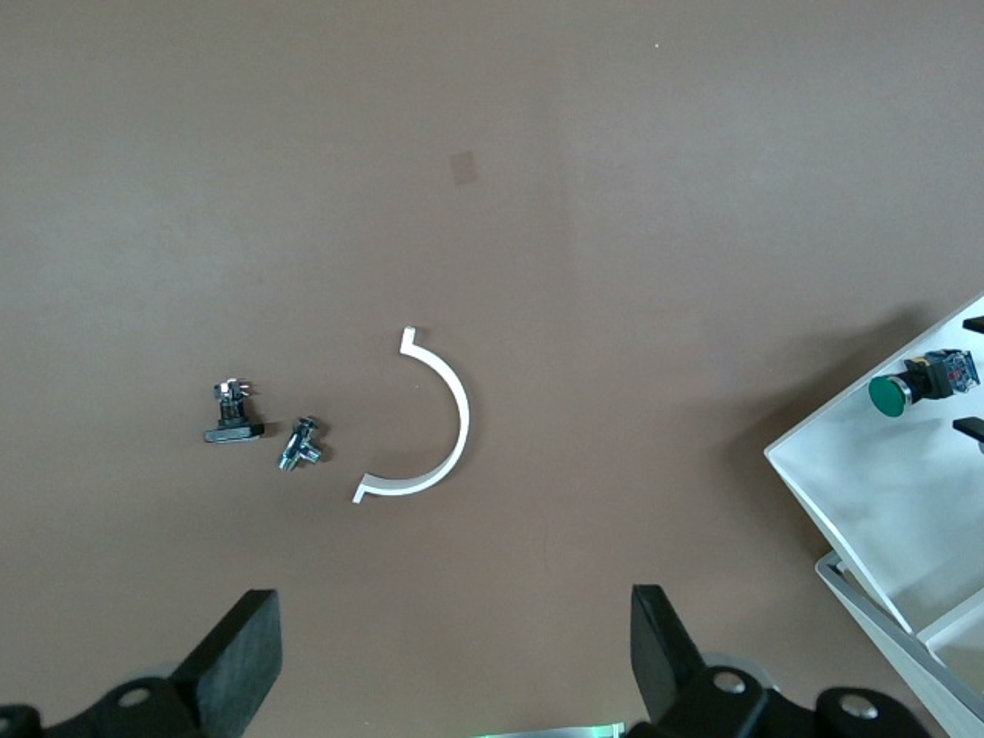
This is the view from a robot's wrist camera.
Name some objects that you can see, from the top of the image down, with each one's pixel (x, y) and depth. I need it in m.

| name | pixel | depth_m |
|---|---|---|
| green push button switch | [889, 394] | 0.512 |
| silver metal pipe fitting | [300, 446] | 0.627 |
| white curved plastic part | [372, 485] | 0.636 |
| white plastic bin | [898, 501] | 0.554 |

